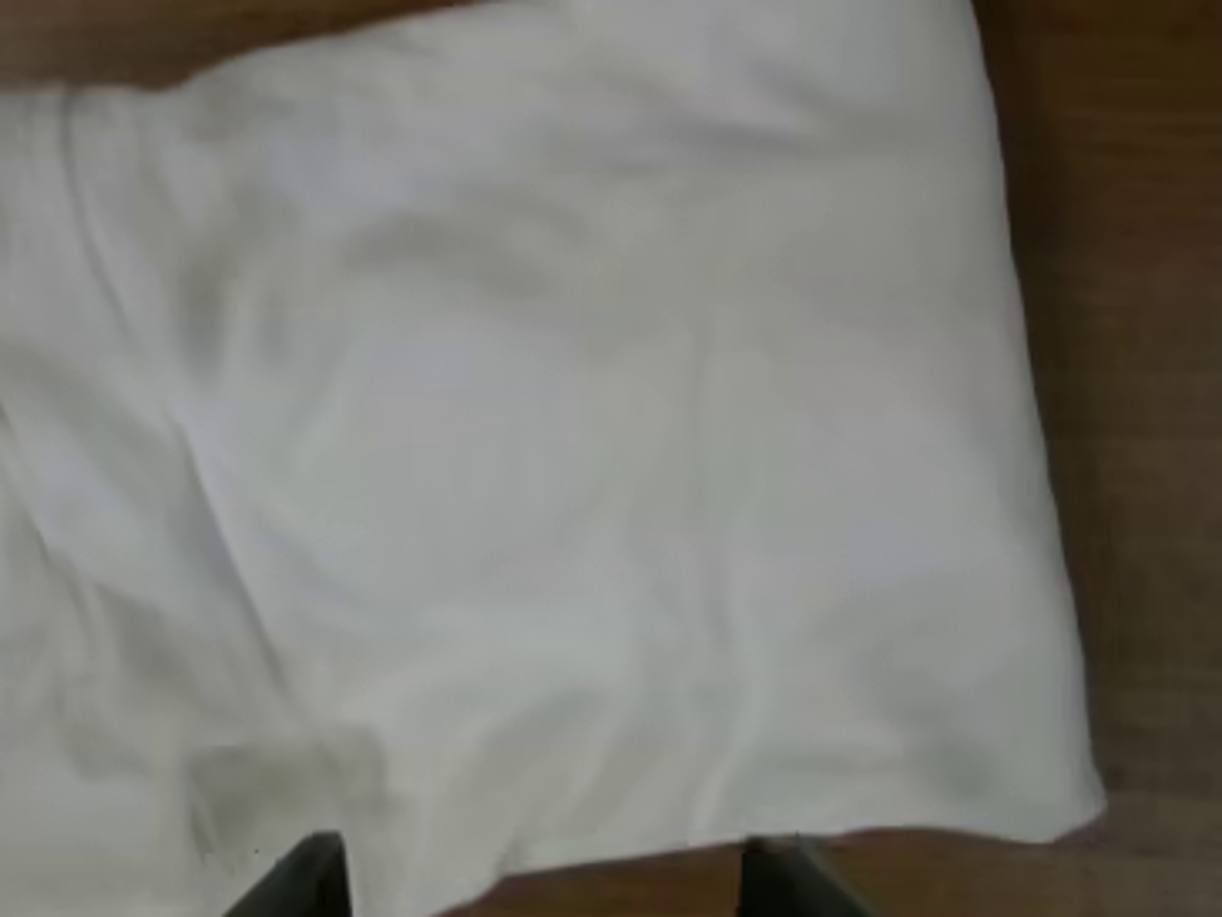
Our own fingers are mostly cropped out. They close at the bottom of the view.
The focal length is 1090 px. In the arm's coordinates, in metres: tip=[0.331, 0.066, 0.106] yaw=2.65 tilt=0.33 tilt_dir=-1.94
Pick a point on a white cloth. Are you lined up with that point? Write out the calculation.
White cloth: at (404, 485)
Spot straight below the gripper: (599, 603)
Error right in the image ≈ -0.038 m
Error up in the image ≈ 0.022 m
Image right, in the arm's axes = (cos(yaw), sin(yaw)) = (cos(2.65), sin(2.65)) = (-0.882, 0.472)
Image up, in the arm's axes = (-sin(yaw), cos(yaw)) = (-0.472, -0.882)
Move = error right × image right + error up × image up = -0.038 × (-0.882, 0.472) + 0.022 × (-0.472, -0.882) = (0.023, -0.037) m
Target = tip + move = (0.331, 0.066) + (0.023, -0.037) = (0.354, 0.029) m
Length of the move = √(0.023² + (-0.037)²) = 0.044 m
Lined up (within 0.02 m)? 0.044 ≥ 0.02, so no
